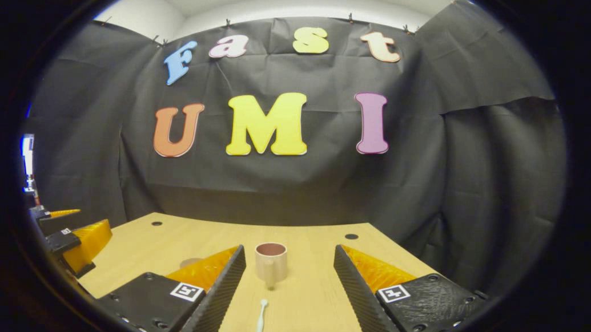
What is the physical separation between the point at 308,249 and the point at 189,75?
45.14 inches

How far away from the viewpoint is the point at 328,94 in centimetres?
78.0

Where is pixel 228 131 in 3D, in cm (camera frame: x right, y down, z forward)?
(-30.6, -17.9, 78.2)

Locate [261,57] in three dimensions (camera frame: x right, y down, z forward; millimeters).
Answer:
(-177, -654, 804)

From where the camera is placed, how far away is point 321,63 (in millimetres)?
798

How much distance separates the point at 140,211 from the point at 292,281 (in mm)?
948

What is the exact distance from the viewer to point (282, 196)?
76.9 cm

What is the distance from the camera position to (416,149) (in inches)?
29.26

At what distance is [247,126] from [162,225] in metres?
0.659

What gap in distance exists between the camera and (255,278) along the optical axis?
0.384m

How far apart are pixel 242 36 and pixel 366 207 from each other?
127.4cm

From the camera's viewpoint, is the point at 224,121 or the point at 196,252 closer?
the point at 196,252

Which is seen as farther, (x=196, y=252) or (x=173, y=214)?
(x=173, y=214)

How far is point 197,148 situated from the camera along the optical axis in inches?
30.53

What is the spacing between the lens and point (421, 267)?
0.360 meters

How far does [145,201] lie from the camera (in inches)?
29.81

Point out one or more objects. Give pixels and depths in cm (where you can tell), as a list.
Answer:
- cup [270,261]: 35.3 cm
- pale toothbrush [260,327]

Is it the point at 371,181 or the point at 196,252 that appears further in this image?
the point at 371,181
